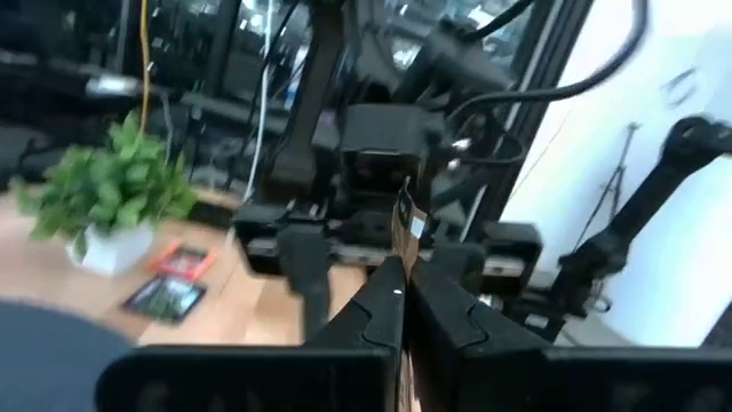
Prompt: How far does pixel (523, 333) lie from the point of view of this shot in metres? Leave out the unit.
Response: 0.06

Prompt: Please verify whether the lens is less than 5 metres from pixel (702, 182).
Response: Yes

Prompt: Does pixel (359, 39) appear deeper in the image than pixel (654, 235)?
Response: No

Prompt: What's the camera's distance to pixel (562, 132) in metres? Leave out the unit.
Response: 2.89

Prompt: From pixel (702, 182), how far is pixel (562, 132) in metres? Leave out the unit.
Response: 0.95

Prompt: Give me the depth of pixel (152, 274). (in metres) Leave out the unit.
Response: 0.45

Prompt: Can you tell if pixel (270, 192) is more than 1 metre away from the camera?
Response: No

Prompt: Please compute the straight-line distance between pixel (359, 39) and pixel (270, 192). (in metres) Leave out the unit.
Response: 0.30

